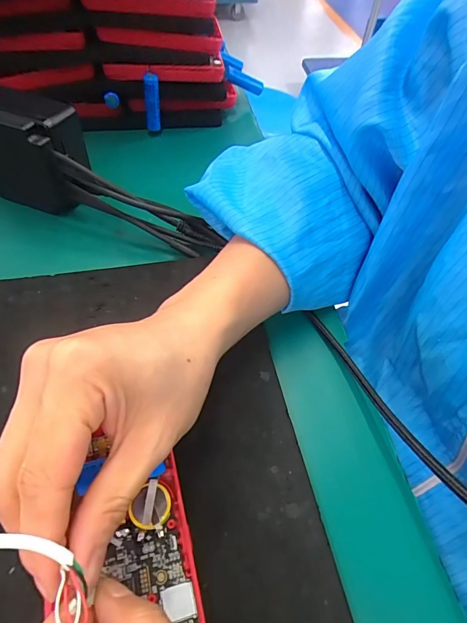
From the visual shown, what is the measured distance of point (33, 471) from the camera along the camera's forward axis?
0.404 ft

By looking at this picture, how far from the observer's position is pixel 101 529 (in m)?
0.14

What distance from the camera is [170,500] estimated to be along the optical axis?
7.30 inches

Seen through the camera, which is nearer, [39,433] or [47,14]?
[39,433]

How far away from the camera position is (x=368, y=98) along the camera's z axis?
0.717 feet

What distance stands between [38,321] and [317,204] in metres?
0.20

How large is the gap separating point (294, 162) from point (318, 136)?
0.097 ft

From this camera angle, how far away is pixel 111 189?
286mm

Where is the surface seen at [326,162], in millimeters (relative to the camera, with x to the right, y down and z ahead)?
(64, -102, 261)

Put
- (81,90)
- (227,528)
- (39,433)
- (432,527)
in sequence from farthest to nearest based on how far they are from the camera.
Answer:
(81,90), (432,527), (227,528), (39,433)

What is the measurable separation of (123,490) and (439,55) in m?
0.27

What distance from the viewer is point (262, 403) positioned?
0.23m

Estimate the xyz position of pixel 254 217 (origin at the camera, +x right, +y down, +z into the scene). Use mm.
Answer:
(13, -59, 240)

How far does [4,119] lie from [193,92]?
197mm

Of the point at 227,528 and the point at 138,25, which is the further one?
the point at 138,25

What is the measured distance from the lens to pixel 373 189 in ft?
0.81

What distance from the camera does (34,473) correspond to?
123 millimetres

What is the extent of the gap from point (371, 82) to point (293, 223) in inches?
3.49

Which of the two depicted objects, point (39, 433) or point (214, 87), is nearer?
point (39, 433)

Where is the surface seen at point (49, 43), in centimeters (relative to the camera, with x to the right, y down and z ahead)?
(-17.1, -25.0, 35.6)

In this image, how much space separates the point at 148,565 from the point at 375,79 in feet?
0.91

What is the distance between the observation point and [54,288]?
26.9 cm

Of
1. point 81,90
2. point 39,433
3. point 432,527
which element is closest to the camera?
point 39,433
